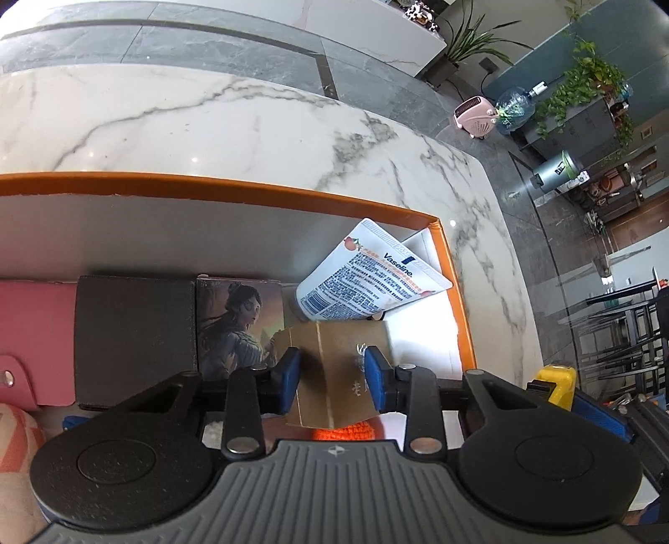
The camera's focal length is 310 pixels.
the Vaseline tube at x=368, y=276 or the gold gift box at x=339, y=368 farther away: The Vaseline tube.
the woman at x=238, y=318 depth (from camera): 18.0cm.
the orange carton at x=251, y=195/the black case at x=134, y=339 farther from lens: The black case.
depth gap the surface at x=170, y=258 vs the surface at x=186, y=183: 5.0cm.
farther one between the surface at x=121, y=319 and the surface at x=563, y=493: The surface at x=121, y=319.
distance camera to the surface at x=393, y=248: 14.7cm.
